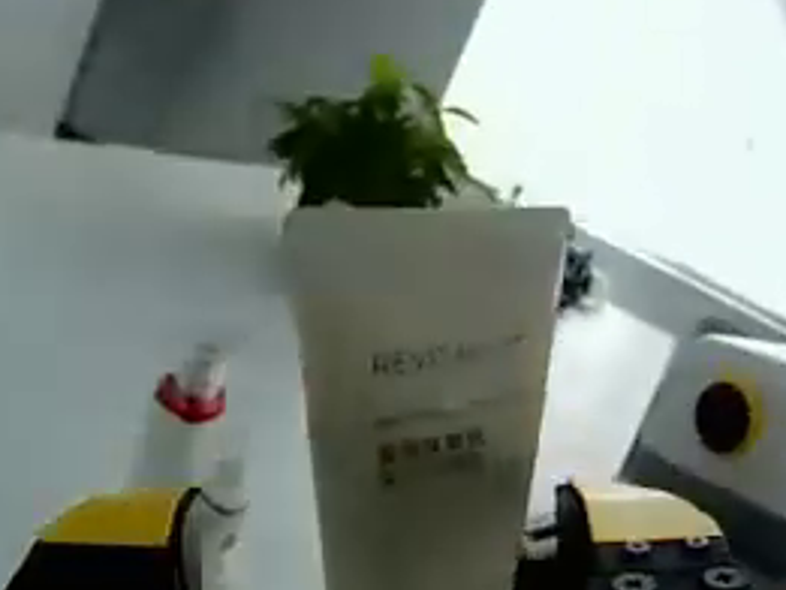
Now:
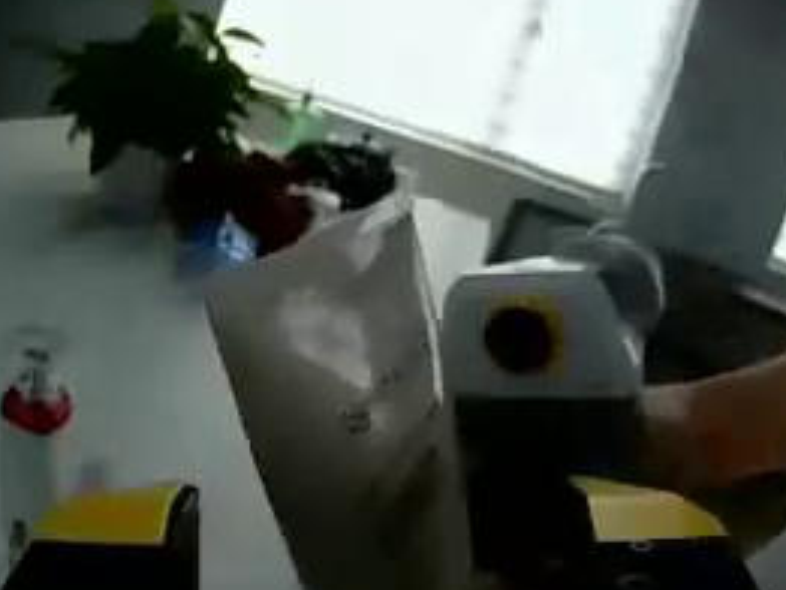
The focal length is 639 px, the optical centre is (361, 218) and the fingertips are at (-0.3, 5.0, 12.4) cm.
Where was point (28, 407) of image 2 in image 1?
[182, 396]
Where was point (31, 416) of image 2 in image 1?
[183, 405]
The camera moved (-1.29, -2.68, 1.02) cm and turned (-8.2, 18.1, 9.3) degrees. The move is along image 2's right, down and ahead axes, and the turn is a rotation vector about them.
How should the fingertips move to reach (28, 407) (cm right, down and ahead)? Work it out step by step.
In image 1: (182, 396)
Lens distortion: too large to triangulate
Estimated depth ≈ 30.8 cm
Right of the camera ≈ -18.5 cm
Down from the camera ≈ 10.5 cm
Offset = (right, down, depth) - fingertips = (-18.5, 10.5, 30.8) - (-0.3, 5.0, 12.4) = (-18.2, 5.5, 18.4) cm
Between the fingers? no
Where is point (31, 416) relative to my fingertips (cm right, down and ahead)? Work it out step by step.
In image 1: (183, 405)
Lens distortion: too large to triangulate
Estimated depth ≈ 30.7 cm
Right of the camera ≈ -18.3 cm
Down from the camera ≈ 11.0 cm
Offset = (right, down, depth) - fingertips = (-18.3, 11.0, 30.7) - (-0.3, 5.0, 12.4) = (-18.0, 6.0, 18.3) cm
Between the fingers? no
